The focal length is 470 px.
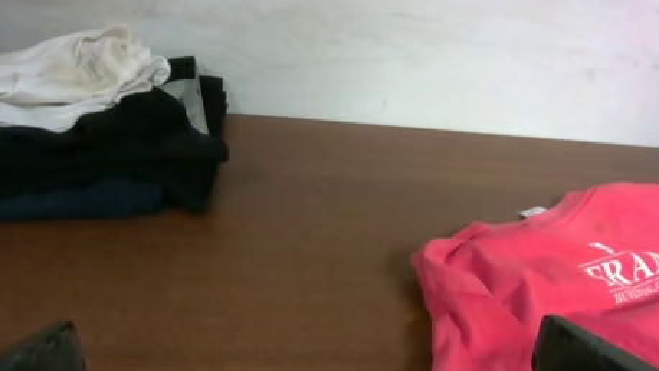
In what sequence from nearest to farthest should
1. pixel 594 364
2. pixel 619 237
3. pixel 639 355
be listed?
pixel 594 364 → pixel 639 355 → pixel 619 237

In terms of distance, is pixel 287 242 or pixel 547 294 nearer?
pixel 547 294

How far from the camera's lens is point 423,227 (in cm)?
44.2

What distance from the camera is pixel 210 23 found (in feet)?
1.817

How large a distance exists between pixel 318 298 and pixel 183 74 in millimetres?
315

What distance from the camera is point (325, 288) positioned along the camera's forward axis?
1.162 feet

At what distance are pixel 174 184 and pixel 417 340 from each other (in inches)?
9.14

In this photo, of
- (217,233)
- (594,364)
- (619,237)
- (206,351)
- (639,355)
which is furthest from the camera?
(619,237)

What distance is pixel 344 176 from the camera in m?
0.507

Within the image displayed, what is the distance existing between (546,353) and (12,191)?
1.295ft

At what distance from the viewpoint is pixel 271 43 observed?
0.572 m

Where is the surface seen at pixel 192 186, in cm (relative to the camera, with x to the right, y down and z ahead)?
(-12.0, 0.1, 40.2)

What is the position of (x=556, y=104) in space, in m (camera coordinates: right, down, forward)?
(0.308, -0.111, 0.643)

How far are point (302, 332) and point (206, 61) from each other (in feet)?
1.275

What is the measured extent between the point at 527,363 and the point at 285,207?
0.777ft

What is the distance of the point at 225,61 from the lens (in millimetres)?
578

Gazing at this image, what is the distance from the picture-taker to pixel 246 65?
583 millimetres

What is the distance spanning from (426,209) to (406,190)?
0.116 ft

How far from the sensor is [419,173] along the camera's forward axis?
53.1 cm

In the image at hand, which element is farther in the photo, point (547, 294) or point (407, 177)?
point (407, 177)

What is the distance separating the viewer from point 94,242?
364 millimetres

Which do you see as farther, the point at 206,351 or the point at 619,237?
the point at 619,237

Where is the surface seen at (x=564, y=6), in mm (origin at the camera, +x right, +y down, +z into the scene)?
(288, -220, 576)
